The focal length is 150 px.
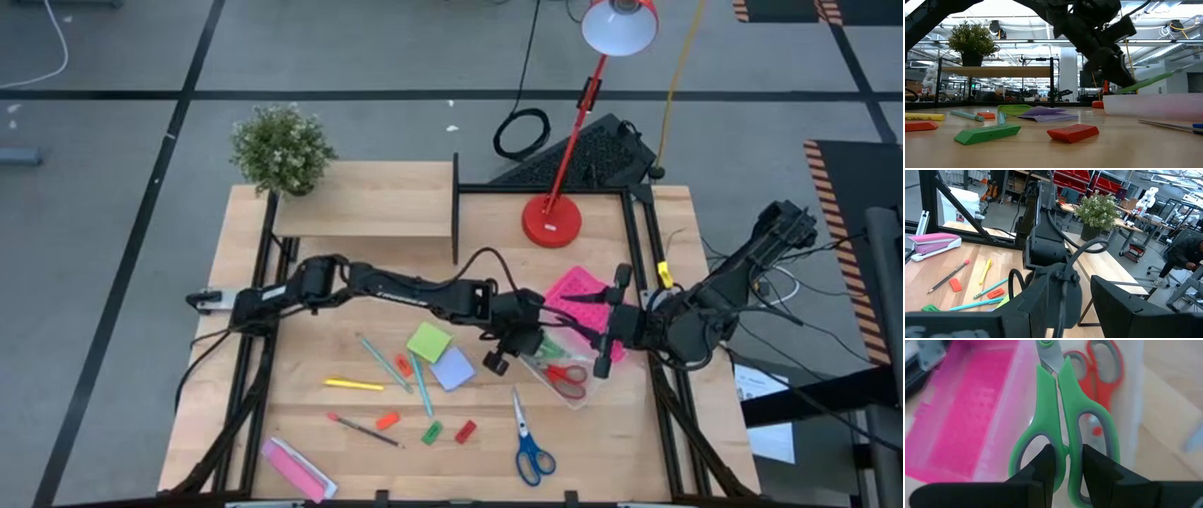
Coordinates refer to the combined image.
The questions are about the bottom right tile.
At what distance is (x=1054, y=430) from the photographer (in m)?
0.10

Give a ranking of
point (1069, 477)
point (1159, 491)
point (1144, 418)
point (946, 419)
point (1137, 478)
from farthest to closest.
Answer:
point (946, 419)
point (1144, 418)
point (1069, 477)
point (1137, 478)
point (1159, 491)

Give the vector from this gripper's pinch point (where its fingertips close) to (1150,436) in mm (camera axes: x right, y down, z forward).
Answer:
(75, -9, 24)

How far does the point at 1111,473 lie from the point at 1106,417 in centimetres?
4.2

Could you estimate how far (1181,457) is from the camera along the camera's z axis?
0.12 metres

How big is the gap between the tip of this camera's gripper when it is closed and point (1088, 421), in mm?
49

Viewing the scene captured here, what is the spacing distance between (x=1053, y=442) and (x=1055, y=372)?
46 millimetres

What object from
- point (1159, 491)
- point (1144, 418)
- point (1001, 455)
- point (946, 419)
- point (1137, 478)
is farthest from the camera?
point (946, 419)

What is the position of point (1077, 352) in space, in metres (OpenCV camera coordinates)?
(0.025, -0.085, 0.174)

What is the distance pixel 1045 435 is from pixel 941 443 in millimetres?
172

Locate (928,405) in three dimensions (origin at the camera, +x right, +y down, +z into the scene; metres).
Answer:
(-0.176, -0.027, 0.208)

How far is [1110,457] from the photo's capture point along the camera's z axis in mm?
96

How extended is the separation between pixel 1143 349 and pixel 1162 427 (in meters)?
0.09

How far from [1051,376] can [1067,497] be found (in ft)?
0.33

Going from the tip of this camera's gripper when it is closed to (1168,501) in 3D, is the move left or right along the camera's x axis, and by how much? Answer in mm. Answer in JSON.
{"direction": "right", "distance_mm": 18}

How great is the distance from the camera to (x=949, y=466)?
0.585 feet

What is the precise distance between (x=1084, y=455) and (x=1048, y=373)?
0.187ft

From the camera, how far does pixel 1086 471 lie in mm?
93

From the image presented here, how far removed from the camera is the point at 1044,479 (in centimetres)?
6.3

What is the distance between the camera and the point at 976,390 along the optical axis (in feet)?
0.67

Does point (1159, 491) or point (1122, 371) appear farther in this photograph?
point (1122, 371)

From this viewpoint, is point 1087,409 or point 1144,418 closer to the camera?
point 1087,409

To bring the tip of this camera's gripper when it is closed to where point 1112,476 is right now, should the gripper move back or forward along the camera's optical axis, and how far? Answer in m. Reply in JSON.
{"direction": "back", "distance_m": 0.048}

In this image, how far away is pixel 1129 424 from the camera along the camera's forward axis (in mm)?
142

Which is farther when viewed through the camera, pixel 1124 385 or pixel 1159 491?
pixel 1124 385

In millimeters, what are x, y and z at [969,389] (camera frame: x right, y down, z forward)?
(-119, -50, 209)

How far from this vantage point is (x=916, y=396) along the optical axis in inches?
9.85
